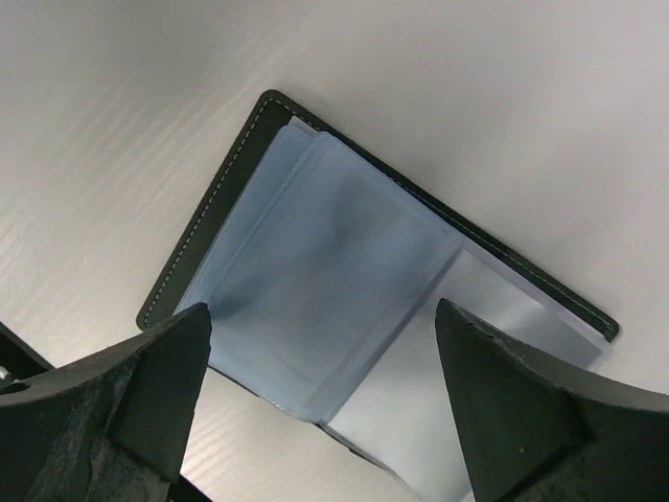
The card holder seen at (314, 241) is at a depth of 5.9 inches.
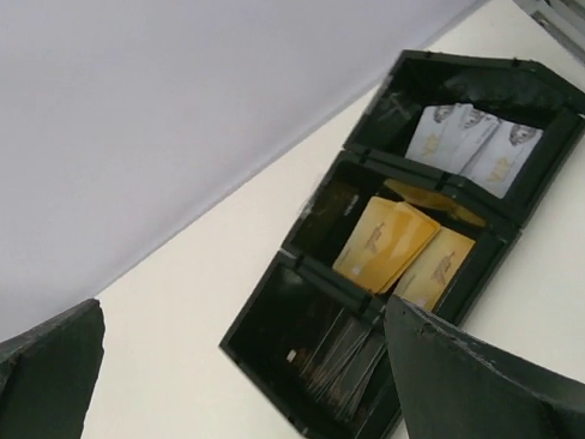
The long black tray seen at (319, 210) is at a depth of 19.3 inches.
